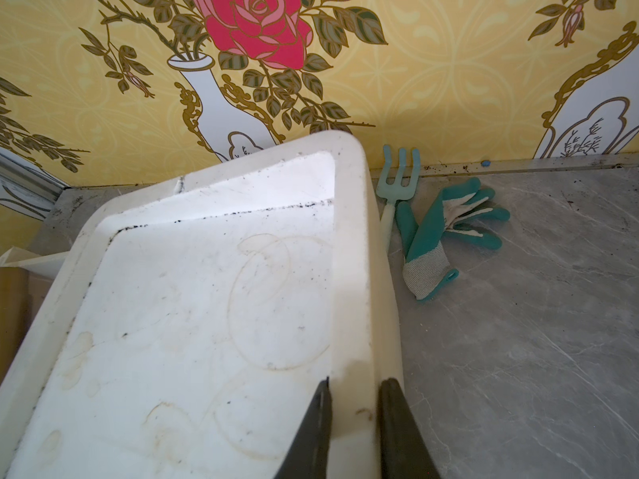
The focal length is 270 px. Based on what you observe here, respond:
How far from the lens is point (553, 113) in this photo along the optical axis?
12.78 inches

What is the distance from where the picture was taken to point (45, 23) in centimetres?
38.6

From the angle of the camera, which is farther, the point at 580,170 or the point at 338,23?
the point at 580,170

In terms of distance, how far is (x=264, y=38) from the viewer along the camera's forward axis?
1.112 feet

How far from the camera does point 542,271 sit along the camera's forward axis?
31.8 centimetres

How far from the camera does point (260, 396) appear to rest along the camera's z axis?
0.126 meters

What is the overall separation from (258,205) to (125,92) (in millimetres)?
419

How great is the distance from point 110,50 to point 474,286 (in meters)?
0.567

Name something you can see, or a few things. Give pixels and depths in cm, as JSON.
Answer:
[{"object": "pale green garden fork", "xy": [398, 175], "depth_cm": 44.3}, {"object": "grey marble table", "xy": [562, 331], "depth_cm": 28.5}, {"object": "teal glove", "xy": [437, 232], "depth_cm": 34.1}]

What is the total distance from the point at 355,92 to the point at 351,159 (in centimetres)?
28.0

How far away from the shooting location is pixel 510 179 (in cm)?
38.4

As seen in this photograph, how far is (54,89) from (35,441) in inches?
19.83

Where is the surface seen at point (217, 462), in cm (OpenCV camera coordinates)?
(-4.3, 8.9, 12.1)

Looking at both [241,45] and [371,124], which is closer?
[241,45]

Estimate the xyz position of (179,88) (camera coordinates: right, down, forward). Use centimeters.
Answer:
(-20.3, -20.8, 42.7)

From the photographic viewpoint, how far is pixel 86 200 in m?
0.676

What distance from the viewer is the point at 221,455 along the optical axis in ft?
0.399

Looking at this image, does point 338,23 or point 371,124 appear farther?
point 371,124
